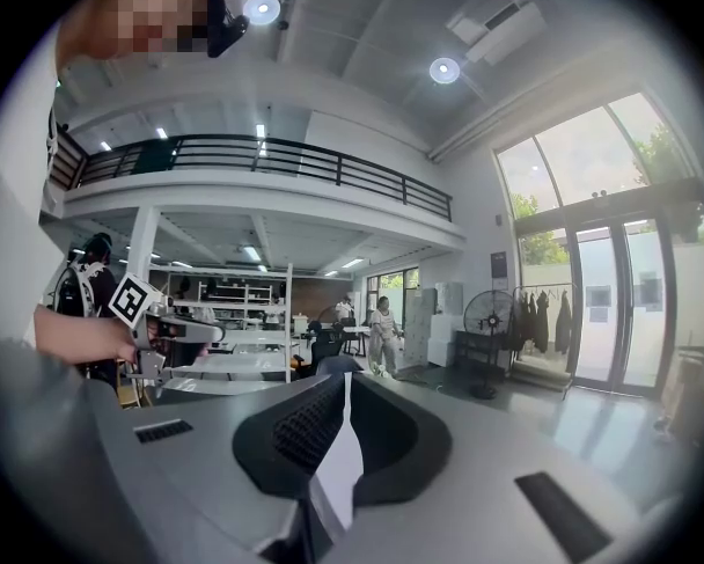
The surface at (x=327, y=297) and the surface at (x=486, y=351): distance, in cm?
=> 455.0
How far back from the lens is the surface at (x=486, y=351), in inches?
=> 102.8
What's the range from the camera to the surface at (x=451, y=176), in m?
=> 3.697
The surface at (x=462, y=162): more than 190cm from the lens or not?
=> yes
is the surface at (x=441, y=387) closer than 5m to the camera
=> yes
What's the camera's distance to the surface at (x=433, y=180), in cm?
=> 375.5
